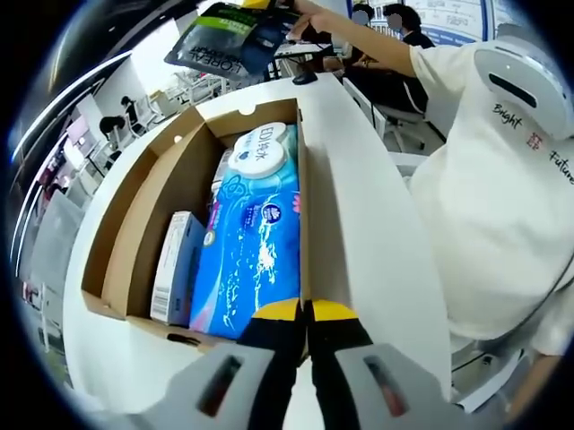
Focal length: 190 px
camera-to-spot at pixel x=413, y=309 distance (m) = 0.149
less depth (the spot at pixel x=228, y=184 vs the spot at pixel x=180, y=313) = spot at pixel x=180, y=313
the spot at pixel x=423, y=211 depth estimate (m) = 0.206
the spot at pixel x=228, y=184 to the spot at pixel x=423, y=211 dist (m) = 0.243
the spot at pixel x=163, y=326 depth from viewpoint (m) = 0.110
the spot at pixel x=448, y=245 distance from viewpoint (m) = 0.164
